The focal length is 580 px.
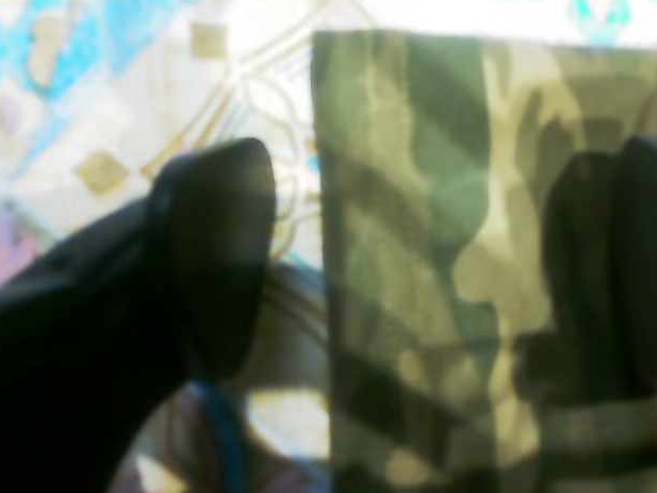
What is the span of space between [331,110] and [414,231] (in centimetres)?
2.7

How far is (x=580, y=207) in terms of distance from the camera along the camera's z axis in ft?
0.360

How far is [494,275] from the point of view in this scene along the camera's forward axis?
0.357 ft

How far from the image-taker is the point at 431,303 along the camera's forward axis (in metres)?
0.107

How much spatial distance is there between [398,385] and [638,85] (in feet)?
0.260

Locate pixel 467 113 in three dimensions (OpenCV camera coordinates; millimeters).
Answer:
(27, -26, 110)

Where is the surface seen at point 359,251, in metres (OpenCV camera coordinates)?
(0.006, 0.001, 0.108)

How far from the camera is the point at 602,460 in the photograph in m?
0.108

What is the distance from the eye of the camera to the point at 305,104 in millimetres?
109

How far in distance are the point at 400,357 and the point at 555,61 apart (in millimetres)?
67

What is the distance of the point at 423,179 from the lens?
0.108 meters

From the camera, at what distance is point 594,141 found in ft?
0.361

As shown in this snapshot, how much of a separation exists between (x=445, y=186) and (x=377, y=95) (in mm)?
21

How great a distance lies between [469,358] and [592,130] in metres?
0.053

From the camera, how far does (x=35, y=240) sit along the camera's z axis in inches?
4.32

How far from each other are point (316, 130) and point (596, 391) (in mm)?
75

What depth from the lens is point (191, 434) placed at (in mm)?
110

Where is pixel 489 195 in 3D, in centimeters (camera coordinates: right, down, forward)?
(3.1, -1.0, 10.9)
